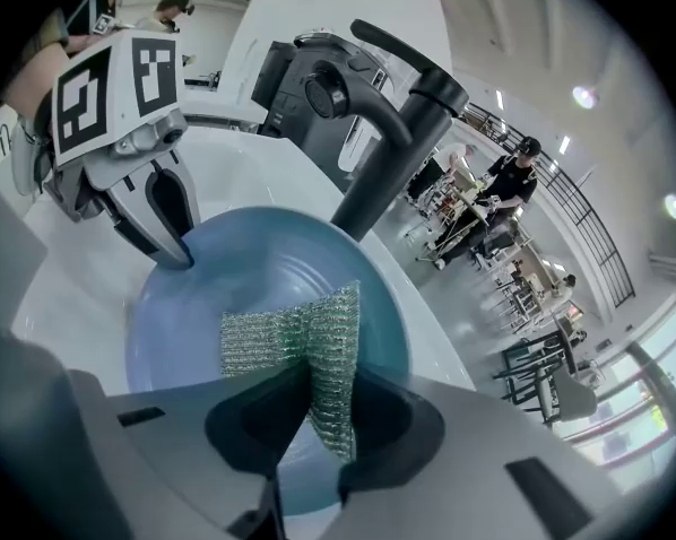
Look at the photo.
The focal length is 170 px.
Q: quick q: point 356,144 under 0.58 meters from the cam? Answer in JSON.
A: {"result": false}
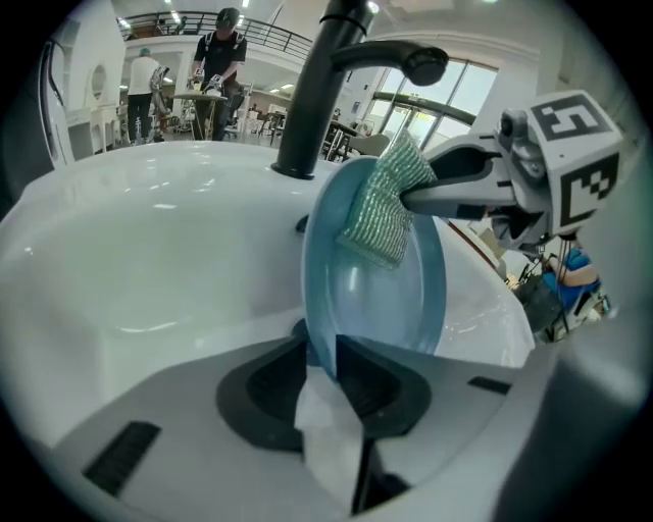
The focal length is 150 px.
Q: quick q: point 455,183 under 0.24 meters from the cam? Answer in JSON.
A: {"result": true}
